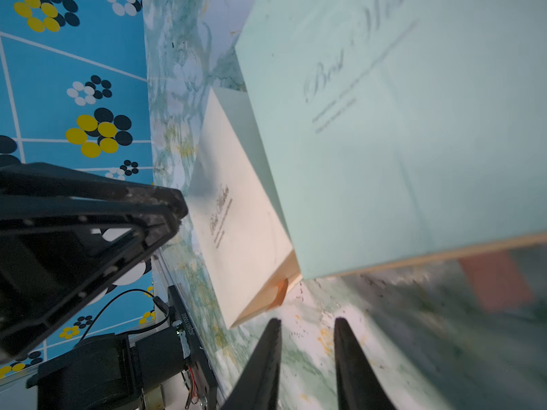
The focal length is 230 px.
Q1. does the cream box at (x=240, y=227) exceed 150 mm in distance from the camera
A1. No.

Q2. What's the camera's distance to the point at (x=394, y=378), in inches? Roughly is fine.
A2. 4

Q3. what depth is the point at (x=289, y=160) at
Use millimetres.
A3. 75

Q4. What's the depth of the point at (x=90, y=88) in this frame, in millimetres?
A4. 449

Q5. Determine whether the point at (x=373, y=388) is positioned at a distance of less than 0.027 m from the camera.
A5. No.

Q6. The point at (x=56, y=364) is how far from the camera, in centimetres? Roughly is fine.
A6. 30

